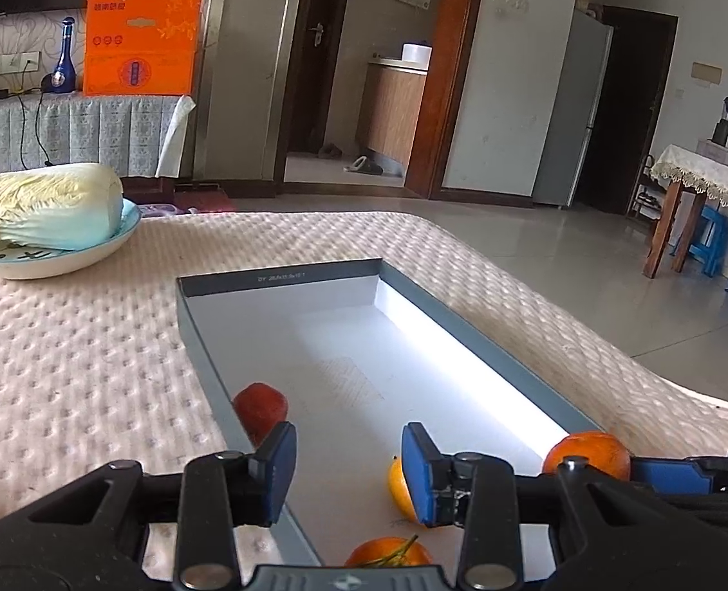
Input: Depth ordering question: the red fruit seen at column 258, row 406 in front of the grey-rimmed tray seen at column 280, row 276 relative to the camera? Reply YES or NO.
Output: YES.
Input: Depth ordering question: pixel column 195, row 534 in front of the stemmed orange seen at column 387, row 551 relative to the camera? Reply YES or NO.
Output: YES.
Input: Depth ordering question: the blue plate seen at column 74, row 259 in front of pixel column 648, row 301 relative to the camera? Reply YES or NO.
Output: YES.
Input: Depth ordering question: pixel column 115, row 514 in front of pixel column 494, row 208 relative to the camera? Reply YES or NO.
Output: YES.
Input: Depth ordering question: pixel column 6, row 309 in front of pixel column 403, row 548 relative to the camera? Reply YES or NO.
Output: NO.
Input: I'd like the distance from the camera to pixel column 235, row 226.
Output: 53.6 cm.
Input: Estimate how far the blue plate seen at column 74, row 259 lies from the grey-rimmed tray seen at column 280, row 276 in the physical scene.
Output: 18.5 cm.
